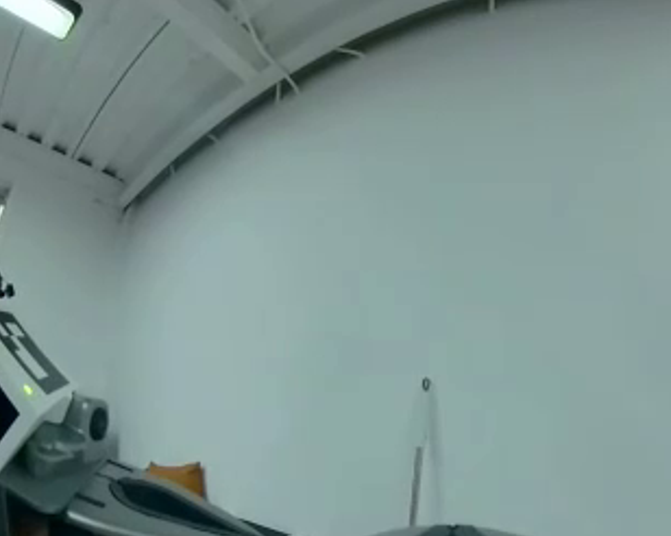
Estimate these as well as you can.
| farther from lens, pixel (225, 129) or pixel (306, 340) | Pixel (225, 129). |
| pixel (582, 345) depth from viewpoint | 56 centimetres. |
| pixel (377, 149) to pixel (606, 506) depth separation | 81 centimetres. |
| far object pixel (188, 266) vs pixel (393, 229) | Pixel (188, 266). |
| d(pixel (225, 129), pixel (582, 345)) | 220 centimetres. |
